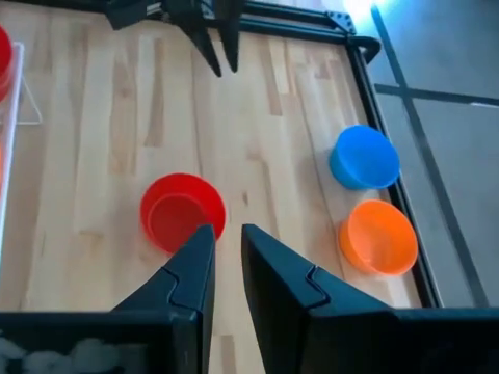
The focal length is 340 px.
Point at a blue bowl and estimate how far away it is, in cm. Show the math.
Location: (363, 157)
Endpoints: (330, 157), (397, 157)
Size in the image = 397 - 330 = 67 px
True size ~ 12.1 cm
Distance from the camera = focal length * true size / size in the image = 340 * 12.1 / 67 = 61.4 cm
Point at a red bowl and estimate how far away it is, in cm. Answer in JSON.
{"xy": [182, 206], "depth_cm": 51.4}
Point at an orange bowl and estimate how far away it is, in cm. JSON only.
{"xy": [376, 233], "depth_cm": 56.5}
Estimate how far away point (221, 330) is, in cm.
45.9
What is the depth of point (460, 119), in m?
2.100
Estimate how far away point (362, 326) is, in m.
0.046
